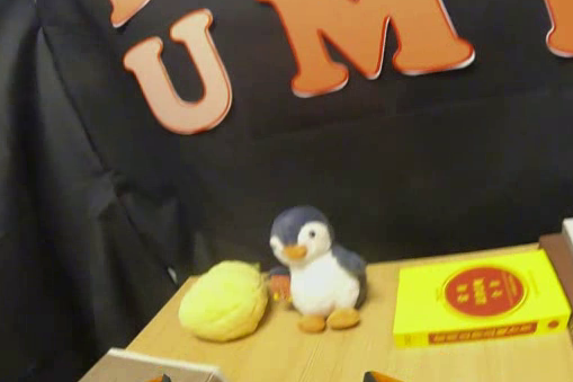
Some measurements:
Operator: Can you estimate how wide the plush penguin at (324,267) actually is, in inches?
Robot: 4.9 in
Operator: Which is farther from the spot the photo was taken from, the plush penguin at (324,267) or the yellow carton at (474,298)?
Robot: the plush penguin
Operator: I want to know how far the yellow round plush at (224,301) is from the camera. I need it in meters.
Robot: 0.631 m
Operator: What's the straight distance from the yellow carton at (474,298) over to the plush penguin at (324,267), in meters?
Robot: 0.250 m
